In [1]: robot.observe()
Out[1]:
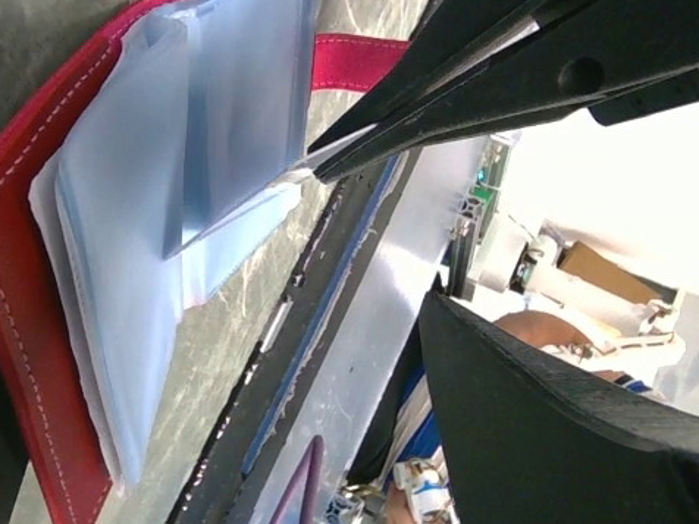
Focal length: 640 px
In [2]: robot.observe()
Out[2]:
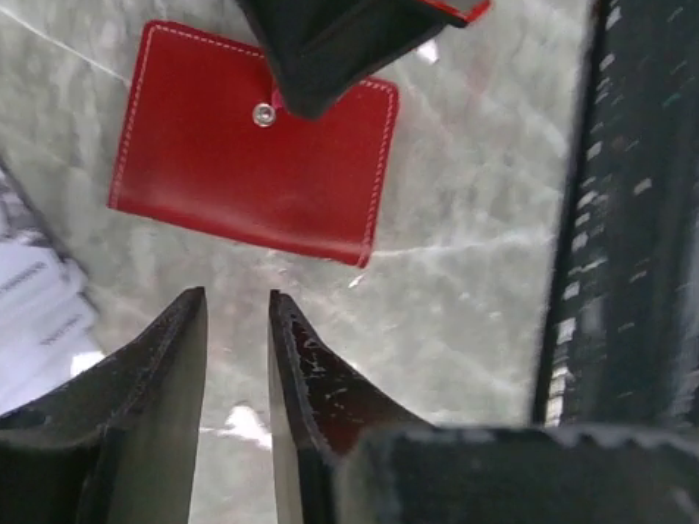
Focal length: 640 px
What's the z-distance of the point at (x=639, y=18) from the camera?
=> Relative to the camera, the point at (x=639, y=18) sits at a depth of 305 millimeters.
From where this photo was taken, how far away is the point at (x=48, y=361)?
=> From where the picture was taken, the point at (x=48, y=361) is about 235 millimeters away.
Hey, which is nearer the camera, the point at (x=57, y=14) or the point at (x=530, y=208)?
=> Depth-wise, of the point at (x=57, y=14) and the point at (x=530, y=208), the nearer is the point at (x=57, y=14).
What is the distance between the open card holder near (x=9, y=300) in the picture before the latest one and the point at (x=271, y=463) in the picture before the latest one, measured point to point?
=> The vector from the open card holder near (x=9, y=300) in the picture before the latest one to the point at (x=271, y=463) in the picture before the latest one has a length of 316 millimeters.
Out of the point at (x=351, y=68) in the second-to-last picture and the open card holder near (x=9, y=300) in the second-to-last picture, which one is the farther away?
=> Measured from the camera, the farther of the point at (x=351, y=68) in the second-to-last picture and the open card holder near (x=9, y=300) in the second-to-last picture is the point at (x=351, y=68) in the second-to-last picture.
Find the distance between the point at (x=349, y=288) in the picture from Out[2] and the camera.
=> The point at (x=349, y=288) in the picture from Out[2] sits 273 millimeters from the camera.
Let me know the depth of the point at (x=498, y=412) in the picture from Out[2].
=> In camera coordinates, the point at (x=498, y=412) in the picture from Out[2] has a depth of 299 millimeters.
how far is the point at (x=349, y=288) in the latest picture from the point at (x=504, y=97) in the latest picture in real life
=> The distance of the point at (x=504, y=97) in the latest picture from the point at (x=349, y=288) in the latest picture is about 110 millimeters.
